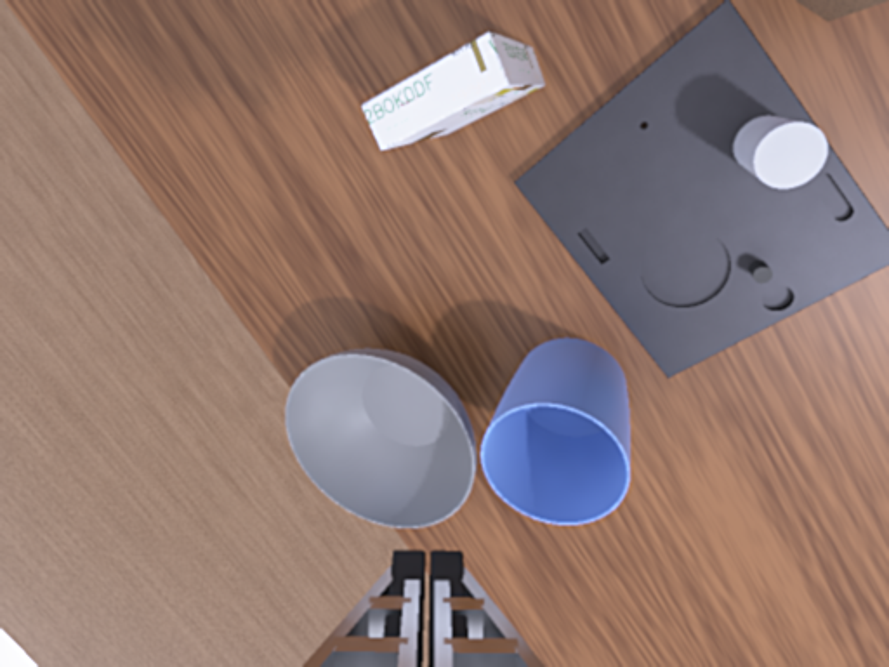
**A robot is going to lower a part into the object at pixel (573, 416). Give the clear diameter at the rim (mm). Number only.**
79

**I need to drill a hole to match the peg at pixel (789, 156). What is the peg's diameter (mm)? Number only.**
26

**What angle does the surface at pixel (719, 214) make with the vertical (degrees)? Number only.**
90

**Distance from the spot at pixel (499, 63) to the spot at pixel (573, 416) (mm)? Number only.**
240

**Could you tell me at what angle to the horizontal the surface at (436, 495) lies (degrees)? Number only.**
63

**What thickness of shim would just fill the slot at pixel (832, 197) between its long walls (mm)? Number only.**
9

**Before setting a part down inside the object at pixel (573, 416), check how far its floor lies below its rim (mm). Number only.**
84

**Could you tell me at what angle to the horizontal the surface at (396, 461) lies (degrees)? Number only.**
46

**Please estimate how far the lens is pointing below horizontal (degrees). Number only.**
59

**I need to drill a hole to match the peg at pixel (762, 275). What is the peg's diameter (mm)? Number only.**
9

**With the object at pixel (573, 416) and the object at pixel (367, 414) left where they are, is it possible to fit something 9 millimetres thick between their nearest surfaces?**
Yes

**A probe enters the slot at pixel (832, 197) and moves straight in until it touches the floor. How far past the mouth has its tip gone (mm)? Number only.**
4

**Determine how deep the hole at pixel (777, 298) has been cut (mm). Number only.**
5

